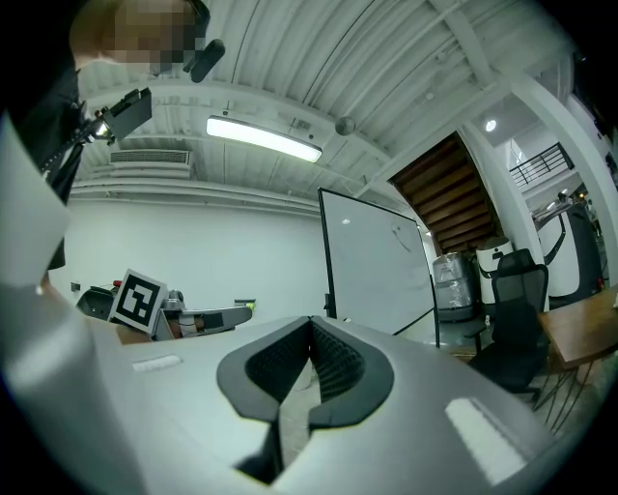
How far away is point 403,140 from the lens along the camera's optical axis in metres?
1.463

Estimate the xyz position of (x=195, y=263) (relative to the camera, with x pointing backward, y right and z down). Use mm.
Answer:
(-1717, -1596, 253)

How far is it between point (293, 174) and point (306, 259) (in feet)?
4.585

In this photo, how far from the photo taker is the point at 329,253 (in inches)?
26.93

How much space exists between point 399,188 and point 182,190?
3280 millimetres

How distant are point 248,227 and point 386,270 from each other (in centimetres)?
204.0

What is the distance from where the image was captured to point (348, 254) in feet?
2.402

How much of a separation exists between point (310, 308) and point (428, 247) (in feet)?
11.748

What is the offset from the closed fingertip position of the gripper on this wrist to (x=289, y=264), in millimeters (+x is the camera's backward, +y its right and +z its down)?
(-2205, -334, 254)

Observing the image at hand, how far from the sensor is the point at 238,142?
50.35 inches

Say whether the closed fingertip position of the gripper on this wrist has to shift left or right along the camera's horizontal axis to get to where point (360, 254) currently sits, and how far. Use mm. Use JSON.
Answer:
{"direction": "right", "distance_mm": 282}

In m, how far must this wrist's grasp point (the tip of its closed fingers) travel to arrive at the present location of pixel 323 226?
0.636

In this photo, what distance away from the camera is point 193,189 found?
164.6cm

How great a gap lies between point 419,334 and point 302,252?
6.944 feet

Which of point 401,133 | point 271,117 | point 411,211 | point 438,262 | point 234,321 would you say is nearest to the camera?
point 234,321

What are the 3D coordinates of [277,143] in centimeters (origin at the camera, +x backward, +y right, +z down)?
(-122.9, -31.7, -98.4)

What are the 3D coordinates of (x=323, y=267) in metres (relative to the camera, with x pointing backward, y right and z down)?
(-2.584, 0.242, 0.395)

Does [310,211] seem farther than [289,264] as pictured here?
Yes

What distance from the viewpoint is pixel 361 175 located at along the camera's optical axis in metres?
2.206

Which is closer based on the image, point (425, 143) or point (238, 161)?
point (425, 143)

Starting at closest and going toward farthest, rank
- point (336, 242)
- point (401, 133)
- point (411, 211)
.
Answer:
point (336, 242) → point (401, 133) → point (411, 211)

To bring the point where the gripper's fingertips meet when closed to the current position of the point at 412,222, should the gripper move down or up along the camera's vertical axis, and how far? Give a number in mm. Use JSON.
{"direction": "up", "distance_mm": 272}

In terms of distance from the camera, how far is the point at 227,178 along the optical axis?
1.992 meters

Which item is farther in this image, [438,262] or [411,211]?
[411,211]

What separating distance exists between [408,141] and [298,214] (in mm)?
1987

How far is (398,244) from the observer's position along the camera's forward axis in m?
0.993

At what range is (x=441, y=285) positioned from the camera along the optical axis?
5.746 ft
